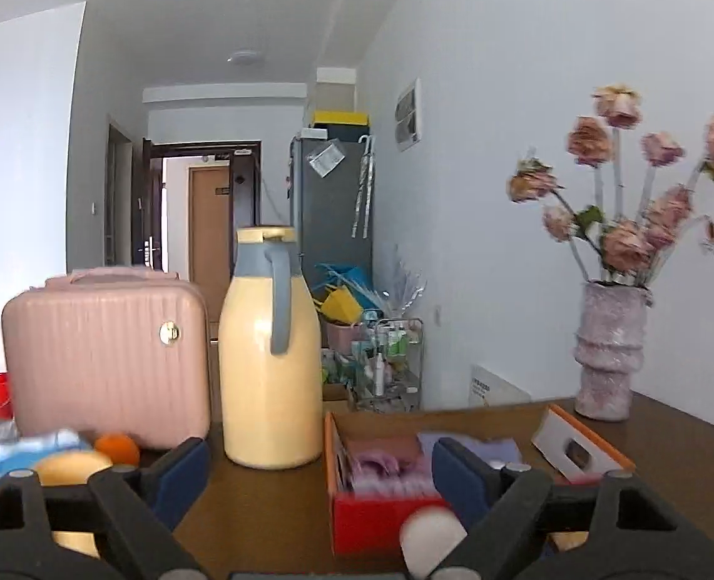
- pixel (32, 195) camera distance: 2.33m
- sensor-to-pixel (12, 105) distance: 2.22m
- pixel (117, 188) distance from lens: 3.77m
- 3D distance between pixel (117, 188) and pixel (245, 545): 4.11m
- pixel (96, 91) depth estimate: 2.76m
